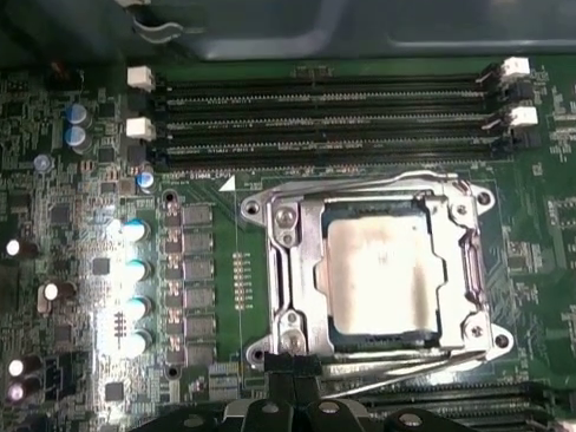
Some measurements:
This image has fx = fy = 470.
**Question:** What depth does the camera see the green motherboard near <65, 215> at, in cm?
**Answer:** Around 18.0 centimetres.

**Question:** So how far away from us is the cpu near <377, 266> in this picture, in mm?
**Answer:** Around 181 millimetres.

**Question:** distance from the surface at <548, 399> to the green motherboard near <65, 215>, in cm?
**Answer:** Around 19.4 centimetres.

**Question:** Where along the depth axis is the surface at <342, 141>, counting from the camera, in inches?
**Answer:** Around 7.6 inches.

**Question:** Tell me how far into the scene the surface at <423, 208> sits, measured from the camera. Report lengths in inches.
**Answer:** Around 7.4 inches.

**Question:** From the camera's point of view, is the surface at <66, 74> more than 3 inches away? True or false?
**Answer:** True.

